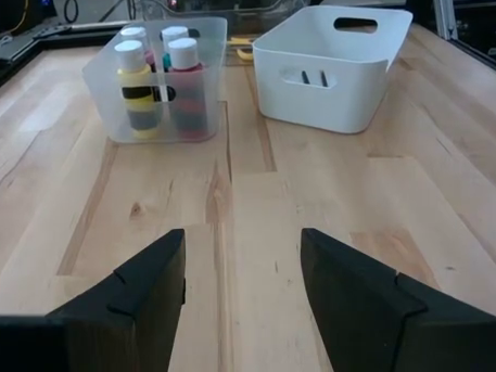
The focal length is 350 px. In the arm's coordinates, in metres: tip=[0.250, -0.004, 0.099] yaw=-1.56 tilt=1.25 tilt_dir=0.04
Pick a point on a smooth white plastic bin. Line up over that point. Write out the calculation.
Smooth white plastic bin: at (292, 99)
Spot straight below the gripper: below the picture
Error right in the picture ~ 0.066 m
Error up in the picture ~ 0.273 m
Picture right, in the arm's axes = (cos(yaw), sin(yaw)) = (cos(-1.56), sin(-1.56)) = (0.011, -1.000)
Picture up, in the arm's axes = (-sin(yaw), cos(yaw)) = (1.000, 0.011)
Move = error right * picture right + error up * picture up = 0.066 * (0.011, -1.000) + 0.273 * (1.000, 0.011) = (0.274, -0.063) m
New position = tip + move = (0.250, -0.004) + (0.274, -0.063) = (0.524, -0.067) m
Length of the move = sqrt(0.274**2 + (-0.063)**2) = 0.281 m
Lined up before the move (within 0.02 m)? 0.281 >= 0.02, so no
